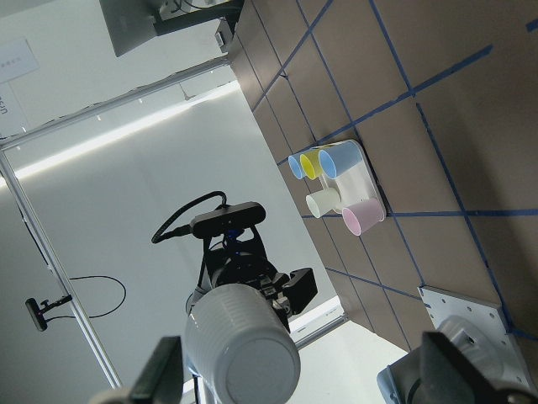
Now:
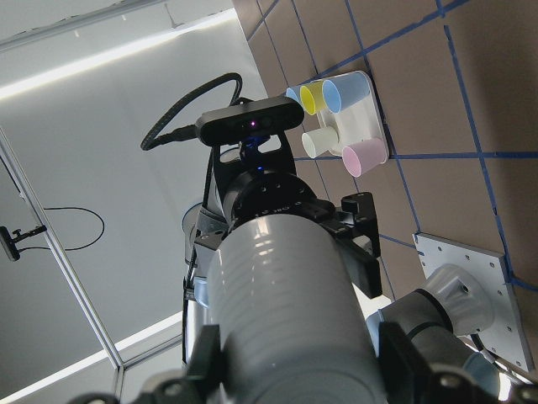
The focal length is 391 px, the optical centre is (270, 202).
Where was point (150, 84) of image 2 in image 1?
[166, 153]
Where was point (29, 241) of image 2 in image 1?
[56, 311]
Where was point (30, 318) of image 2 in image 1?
[56, 387]
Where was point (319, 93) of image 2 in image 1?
[316, 160]
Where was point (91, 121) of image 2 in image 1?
[112, 191]
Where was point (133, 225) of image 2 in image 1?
[153, 287]
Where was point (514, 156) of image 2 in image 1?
[493, 215]
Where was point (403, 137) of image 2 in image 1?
[396, 197]
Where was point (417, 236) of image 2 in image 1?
[422, 289]
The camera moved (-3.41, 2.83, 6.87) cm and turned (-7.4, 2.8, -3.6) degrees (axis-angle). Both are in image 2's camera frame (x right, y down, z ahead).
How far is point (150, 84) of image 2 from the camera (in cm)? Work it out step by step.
In image 1: (166, 153)
Lens distortion: small
With the camera's turn undone = (166, 153) rotated by (7.4, -2.8, 3.6) degrees = (147, 92)
Shift in y = 92 − 84 = 8 px, too small to triangulate
Estimated depth ≈ 222.4 cm
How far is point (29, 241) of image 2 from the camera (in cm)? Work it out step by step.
In image 1: (56, 311)
Lens distortion: small
With the camera's turn undone = (56, 311) rotated by (7.4, -2.8, 3.6) degrees = (31, 246)
Shift in y = 246 − 241 = 5 px, too small to triangulate
Estimated depth ≈ 152.1 cm
